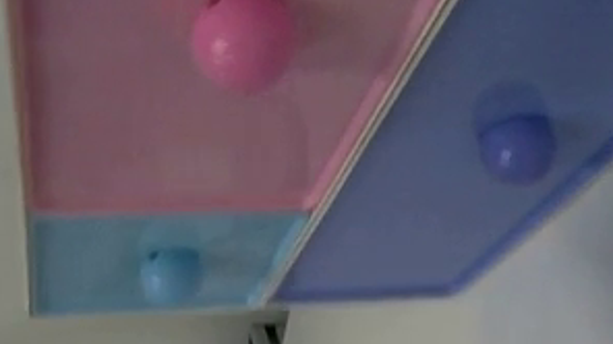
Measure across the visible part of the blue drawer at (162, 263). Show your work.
Physical span ≈ 7.4 cm
Edges: (32, 265), (280, 262)
Span in pixels = √((280 − 32)² + (265 − 262)²) = 248 px
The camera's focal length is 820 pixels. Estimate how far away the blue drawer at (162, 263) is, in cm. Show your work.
Distance = focal length × physical span / span in pixels = 820 × 7.4 / 248 = 24.5 cm
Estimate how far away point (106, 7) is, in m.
0.138
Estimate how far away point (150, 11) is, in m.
0.140
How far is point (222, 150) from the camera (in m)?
0.186
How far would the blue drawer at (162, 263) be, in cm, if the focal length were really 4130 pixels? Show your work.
Distance = focal length × physical span / span in pixels = 4130 × 7.4 / 248 = 123.2 cm
